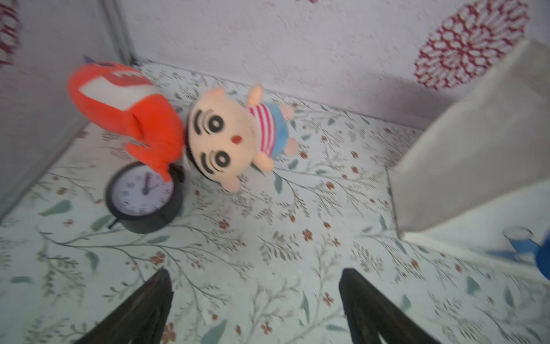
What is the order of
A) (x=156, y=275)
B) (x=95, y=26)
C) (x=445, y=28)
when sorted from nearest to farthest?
1. (x=156, y=275)
2. (x=445, y=28)
3. (x=95, y=26)

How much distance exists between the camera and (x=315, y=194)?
12.66 inches

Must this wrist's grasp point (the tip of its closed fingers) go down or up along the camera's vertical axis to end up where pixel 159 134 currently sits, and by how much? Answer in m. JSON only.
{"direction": "up", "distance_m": 0.092}

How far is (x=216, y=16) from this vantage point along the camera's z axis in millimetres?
389

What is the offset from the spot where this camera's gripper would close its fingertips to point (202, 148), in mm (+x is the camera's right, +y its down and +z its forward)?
(-71, -74, 136)

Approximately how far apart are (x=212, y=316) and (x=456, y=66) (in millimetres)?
636

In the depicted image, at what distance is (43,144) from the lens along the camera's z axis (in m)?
0.278

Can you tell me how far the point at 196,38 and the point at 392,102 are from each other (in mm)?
495

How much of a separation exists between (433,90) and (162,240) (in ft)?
2.093

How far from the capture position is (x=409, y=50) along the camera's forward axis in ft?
1.329

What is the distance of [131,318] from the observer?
65 mm

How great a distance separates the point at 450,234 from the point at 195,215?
1.195 ft

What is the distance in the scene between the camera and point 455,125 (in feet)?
0.892

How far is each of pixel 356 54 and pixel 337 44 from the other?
2.00 inches

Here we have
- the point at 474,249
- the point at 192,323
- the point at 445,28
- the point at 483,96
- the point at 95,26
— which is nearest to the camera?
the point at 192,323

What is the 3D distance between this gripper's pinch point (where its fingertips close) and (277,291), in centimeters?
17.0

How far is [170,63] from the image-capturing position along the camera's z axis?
467 millimetres

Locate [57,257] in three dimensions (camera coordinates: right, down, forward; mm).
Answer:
(-230, 93, 216)

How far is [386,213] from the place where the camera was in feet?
1.062

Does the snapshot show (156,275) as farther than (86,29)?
No

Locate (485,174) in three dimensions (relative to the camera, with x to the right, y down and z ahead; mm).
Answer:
(259, 5, 222)

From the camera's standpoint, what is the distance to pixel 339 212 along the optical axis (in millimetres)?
311

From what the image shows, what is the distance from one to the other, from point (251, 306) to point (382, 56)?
507 mm

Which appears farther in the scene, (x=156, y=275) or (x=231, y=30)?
(x=231, y=30)

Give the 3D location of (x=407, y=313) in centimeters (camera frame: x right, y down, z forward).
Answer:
(18.8, 17.4, 24.9)

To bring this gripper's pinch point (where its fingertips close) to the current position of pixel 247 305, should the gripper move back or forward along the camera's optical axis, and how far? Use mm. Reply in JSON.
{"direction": "forward", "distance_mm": 131}

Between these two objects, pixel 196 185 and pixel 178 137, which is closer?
pixel 178 137
